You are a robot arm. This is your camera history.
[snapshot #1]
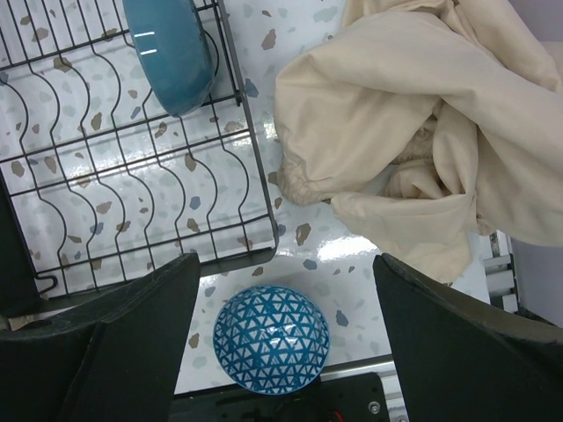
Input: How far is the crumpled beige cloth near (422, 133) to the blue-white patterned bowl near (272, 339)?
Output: 27.0 cm
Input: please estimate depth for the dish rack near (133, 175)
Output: 38.9 cm
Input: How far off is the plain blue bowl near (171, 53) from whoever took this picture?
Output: 26.1 cm
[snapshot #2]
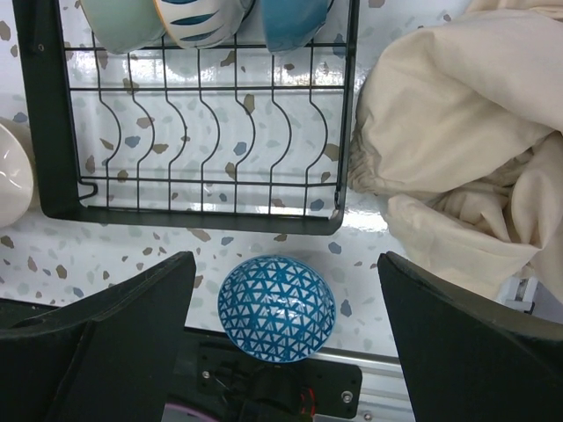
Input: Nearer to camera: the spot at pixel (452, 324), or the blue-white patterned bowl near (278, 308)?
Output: The spot at pixel (452, 324)
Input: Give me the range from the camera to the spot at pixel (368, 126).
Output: 27.9 cm
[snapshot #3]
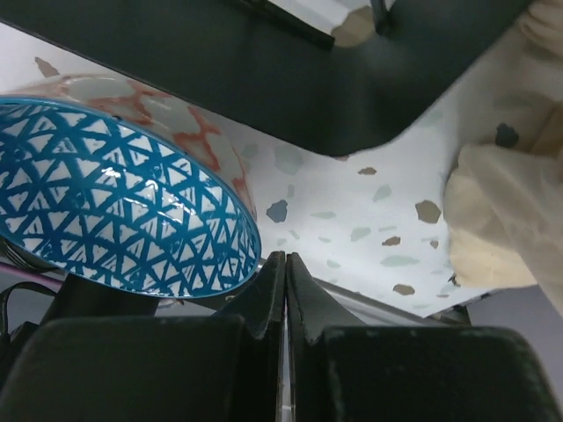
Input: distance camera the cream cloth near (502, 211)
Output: 11.2 cm
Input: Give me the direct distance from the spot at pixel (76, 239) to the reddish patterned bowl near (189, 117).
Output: 10.8 cm
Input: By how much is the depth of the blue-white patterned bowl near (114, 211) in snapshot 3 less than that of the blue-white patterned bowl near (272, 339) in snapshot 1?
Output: 20.9 cm
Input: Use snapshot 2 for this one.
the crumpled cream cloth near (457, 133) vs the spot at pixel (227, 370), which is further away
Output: The spot at pixel (227, 370)
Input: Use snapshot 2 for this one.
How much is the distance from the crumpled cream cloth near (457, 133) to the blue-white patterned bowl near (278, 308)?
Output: 25.3 cm
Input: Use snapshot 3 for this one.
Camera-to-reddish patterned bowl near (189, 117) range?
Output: 11.3 cm
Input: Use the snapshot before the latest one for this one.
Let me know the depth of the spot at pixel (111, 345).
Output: 8.2 cm
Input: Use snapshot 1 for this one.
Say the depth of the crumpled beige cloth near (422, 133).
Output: 31.4 cm
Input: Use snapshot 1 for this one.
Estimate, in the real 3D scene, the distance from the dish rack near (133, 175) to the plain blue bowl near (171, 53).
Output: 17.3 cm
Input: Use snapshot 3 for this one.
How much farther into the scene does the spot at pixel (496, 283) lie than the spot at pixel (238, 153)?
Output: 3.4 cm
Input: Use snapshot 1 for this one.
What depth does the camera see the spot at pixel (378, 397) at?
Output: 40.1 cm
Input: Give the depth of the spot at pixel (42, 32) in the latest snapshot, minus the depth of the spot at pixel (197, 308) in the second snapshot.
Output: -35.5 cm
